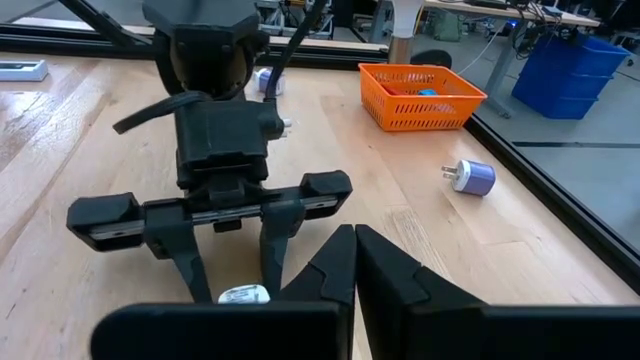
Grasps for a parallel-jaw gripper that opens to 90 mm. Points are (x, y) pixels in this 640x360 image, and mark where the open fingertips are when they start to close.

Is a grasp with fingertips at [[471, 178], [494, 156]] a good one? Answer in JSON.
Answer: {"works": false, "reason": "finger_hits_object"}

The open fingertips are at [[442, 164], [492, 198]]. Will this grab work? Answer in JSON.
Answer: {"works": true}

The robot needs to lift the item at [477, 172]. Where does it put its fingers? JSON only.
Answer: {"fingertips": [[434, 172], [494, 192]]}

